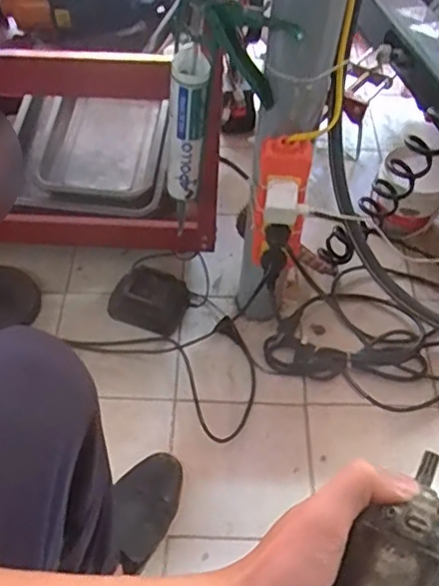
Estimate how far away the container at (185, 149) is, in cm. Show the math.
Opposite edges: (192, 41), (178, 232)
Actual span ≈ 26.5 cm
Span in pixels = √((192 - 178)² + (232 - 41)²) = 192 px
Focal length ≈ 590 px
Depth = focal length · actual span / span in pixels = 590 · 26.5 / 192 = 81.4 cm
